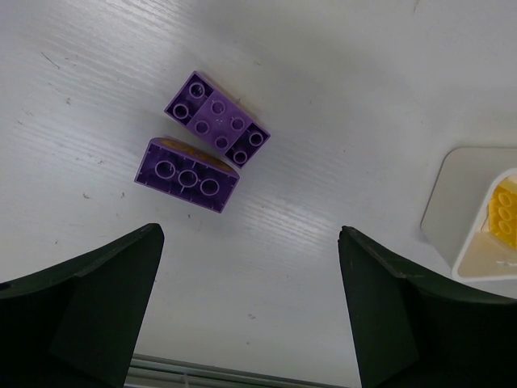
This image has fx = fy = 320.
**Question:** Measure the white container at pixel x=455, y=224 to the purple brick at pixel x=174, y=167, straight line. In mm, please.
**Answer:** Approx. 214 millimeters.

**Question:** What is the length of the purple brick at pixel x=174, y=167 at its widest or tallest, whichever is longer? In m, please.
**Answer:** Approx. 0.063 meters.

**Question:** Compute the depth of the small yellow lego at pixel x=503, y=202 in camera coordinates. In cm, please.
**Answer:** Approx. 26.9 centimeters.

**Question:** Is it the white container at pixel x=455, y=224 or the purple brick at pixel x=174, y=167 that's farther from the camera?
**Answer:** The white container.

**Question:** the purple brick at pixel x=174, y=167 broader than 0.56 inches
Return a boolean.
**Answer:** True

